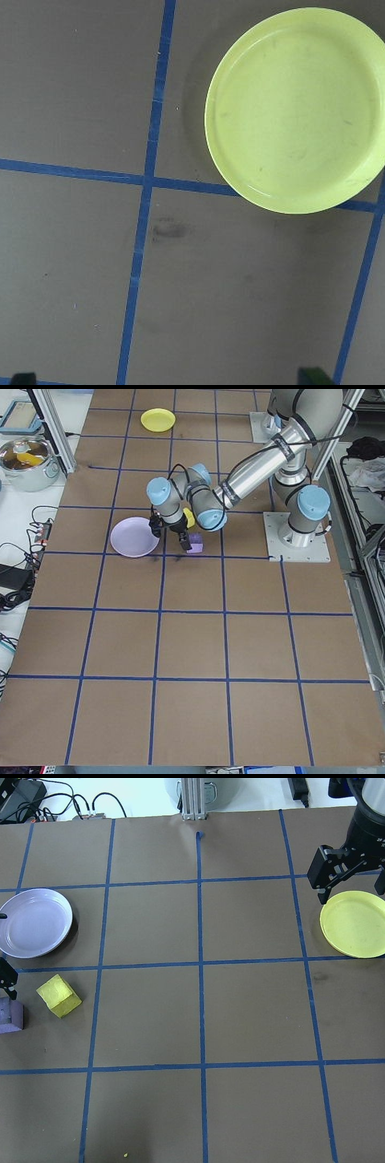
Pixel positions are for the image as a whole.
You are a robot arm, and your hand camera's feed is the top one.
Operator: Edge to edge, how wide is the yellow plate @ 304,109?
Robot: 18.7 cm.
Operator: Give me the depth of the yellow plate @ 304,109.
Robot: 41.2 cm.
